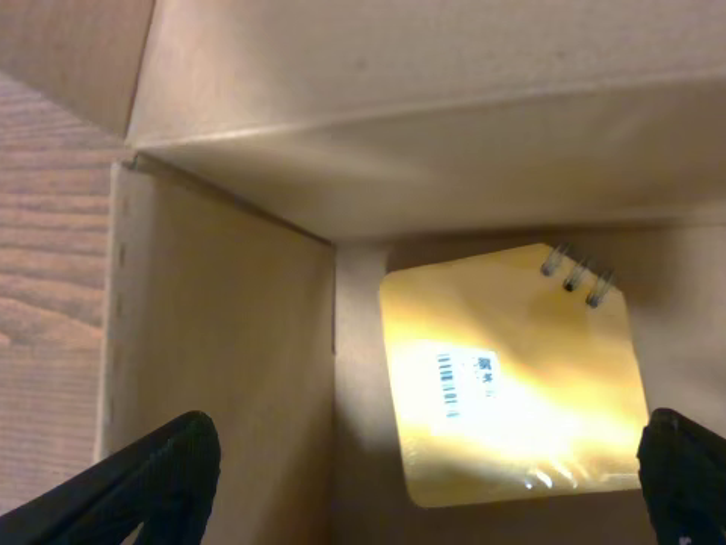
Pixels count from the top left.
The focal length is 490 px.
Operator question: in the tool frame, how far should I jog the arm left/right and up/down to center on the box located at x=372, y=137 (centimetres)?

Left by 1.0 centimetres, up by 5.4 centimetres.

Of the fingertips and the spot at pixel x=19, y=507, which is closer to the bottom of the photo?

The spot at pixel x=19, y=507.

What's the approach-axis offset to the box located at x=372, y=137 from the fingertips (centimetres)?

3.0 centimetres.

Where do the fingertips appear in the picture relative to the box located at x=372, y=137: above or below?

Below.

